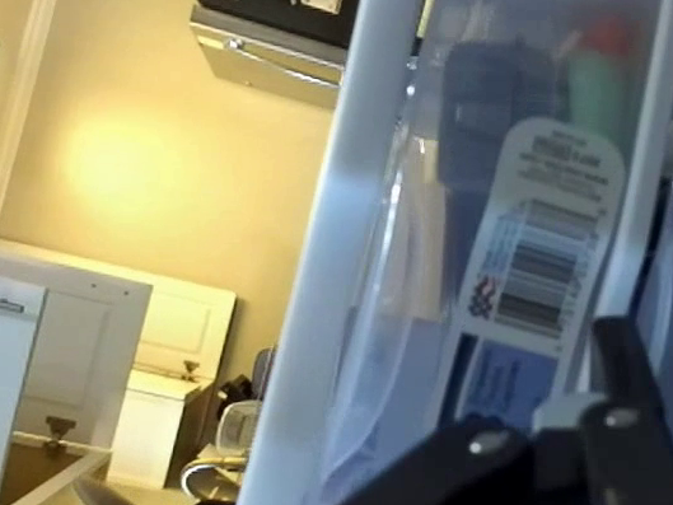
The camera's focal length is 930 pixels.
What is the Euclidean distance between the top drawer located at 508,97 and the point at 333,224? 4 cm
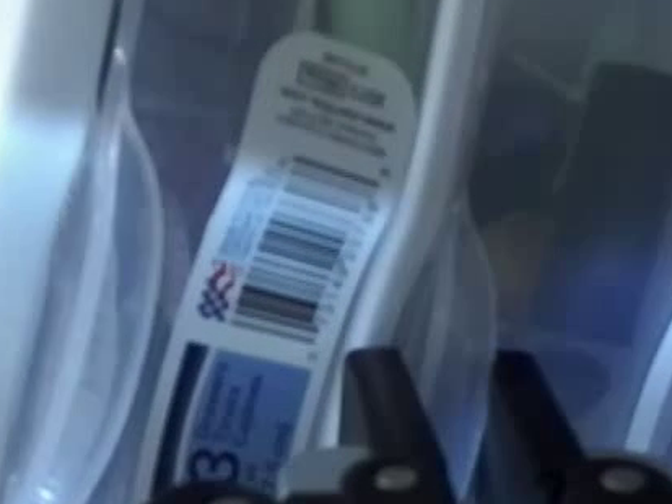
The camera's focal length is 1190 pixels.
What is the Euclidean distance between the point at 425,75 and the lip located at 462,299? 3 cm
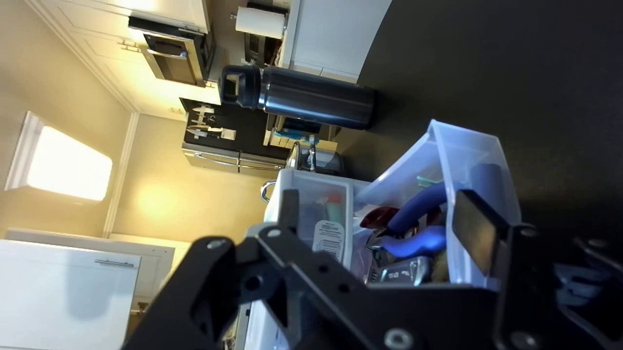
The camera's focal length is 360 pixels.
What is the Euclidean distance between the dark bottle located at 316,96 and the point at 583,230? 50 cm
